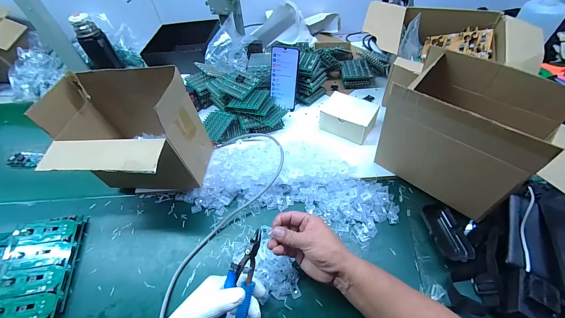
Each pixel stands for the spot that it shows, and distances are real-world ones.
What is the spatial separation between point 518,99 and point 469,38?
0.888 ft

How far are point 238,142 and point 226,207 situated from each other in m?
0.176

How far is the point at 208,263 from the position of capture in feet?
1.596

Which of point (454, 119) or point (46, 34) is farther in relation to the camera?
point (46, 34)

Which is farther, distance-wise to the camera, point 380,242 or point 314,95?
point 314,95

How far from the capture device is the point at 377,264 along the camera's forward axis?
1.538ft

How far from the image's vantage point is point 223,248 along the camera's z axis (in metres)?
0.497

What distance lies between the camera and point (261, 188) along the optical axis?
0.549 metres

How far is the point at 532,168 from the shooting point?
1.103 ft

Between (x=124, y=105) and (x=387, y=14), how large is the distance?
25.61 inches

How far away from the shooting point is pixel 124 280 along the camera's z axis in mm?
471

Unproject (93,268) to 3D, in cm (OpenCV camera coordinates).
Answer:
(-36.6, 21.2, 48.6)

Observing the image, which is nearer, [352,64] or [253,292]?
[253,292]

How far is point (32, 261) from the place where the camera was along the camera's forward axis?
0.472 metres

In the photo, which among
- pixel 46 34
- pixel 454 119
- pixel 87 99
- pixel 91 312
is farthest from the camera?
pixel 46 34

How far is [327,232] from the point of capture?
405 millimetres

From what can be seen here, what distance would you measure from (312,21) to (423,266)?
2.724ft

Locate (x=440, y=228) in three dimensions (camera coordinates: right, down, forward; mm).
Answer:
(309, 137, 491)

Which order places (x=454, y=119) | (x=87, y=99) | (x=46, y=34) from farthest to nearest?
(x=46, y=34) → (x=87, y=99) → (x=454, y=119)

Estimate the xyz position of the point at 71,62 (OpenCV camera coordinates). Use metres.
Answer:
(-0.651, -0.299, 0.774)

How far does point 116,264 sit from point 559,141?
0.781 metres

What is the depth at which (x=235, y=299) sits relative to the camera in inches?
13.62

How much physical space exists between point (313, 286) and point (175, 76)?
0.454 m
